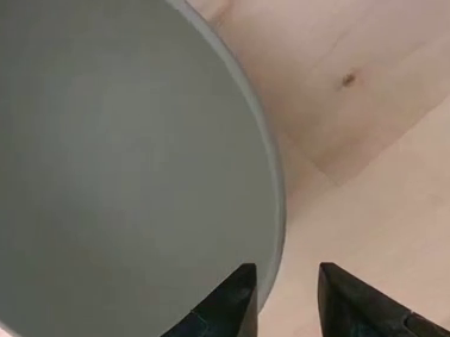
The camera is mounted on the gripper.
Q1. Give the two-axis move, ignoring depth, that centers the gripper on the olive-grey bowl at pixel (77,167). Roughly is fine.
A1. Shift it 10 cm to the left and 1 cm up.

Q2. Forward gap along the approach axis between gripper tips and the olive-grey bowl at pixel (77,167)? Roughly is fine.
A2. It's 9 cm.

